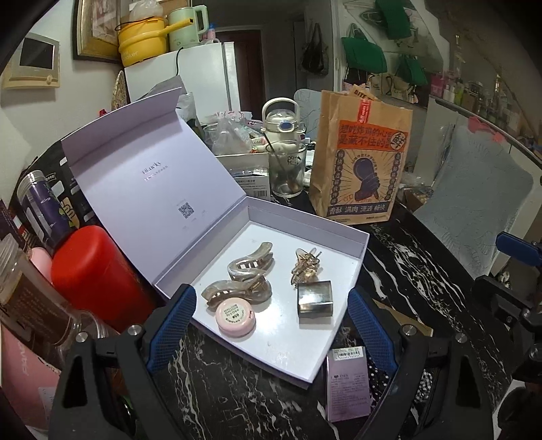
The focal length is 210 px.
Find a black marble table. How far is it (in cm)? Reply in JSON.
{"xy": [416, 267], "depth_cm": 29.5}
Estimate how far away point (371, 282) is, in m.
0.287
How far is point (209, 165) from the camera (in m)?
0.337
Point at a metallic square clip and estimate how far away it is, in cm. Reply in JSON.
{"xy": [315, 298], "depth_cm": 23.9}
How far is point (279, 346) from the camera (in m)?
0.228
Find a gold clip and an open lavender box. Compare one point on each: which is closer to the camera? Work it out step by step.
Gold clip: at (305, 267), depth ≈ 28.2 cm
Open lavender box: at (352, 252), depth ≈ 31.8 cm
Compare the depths: 28.2 < 31.8
Answer: gold clip
